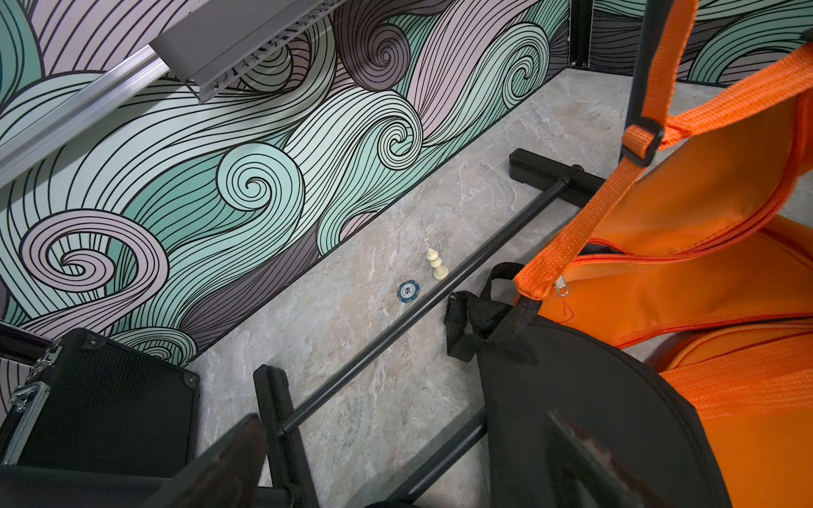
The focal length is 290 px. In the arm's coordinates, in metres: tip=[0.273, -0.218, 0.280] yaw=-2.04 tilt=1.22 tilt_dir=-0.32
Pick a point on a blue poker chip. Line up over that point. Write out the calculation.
Blue poker chip: pixel (407, 291)
Going straight down, the gripper lands at: (499, 485)
Offset right in the picture ≈ -0.101 m
Offset up in the picture ≈ 0.255 m
Picture right, in the arm's axes = (cos(yaw), sin(yaw)) = (cos(-2.04), sin(-2.04)) = (-0.452, -0.892)
Picture up, in the arm's axes = (-sin(yaw), cos(yaw)) = (0.892, -0.452)
Move = offset right × picture right + offset up × picture up = -0.101 × (-0.452, -0.892) + 0.255 × (0.892, -0.452) = (0.273, -0.025) m
New position = tip + move = (0.273, -0.218) + (0.273, -0.025) = (0.546, -0.243) m
Length of the move = √(0.273² + (-0.025)²) = 0.274 m
Lined up before moving (within 0.02 m)? 0.274 ≥ 0.02, so no
